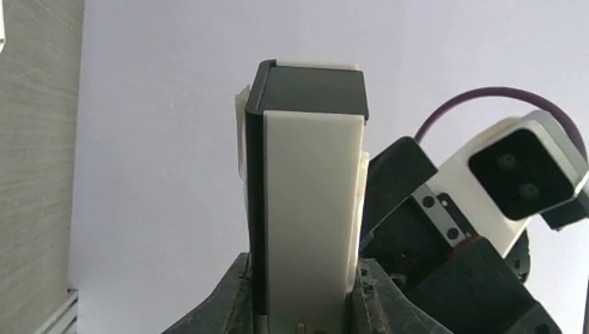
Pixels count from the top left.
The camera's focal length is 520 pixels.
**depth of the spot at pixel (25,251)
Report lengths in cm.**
About 58.7 centimeters.

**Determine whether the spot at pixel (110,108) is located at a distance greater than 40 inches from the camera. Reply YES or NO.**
NO

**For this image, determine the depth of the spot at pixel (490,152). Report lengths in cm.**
The camera is 25.4 centimeters from the spot at pixel (490,152).

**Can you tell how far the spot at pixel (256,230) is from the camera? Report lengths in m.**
The camera is 0.106 meters from the spot at pixel (256,230).

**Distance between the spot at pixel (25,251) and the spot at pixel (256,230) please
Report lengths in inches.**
About 22.4 inches, straight-line.

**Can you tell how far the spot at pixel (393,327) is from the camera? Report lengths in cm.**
I'd estimate 8.7 centimeters.

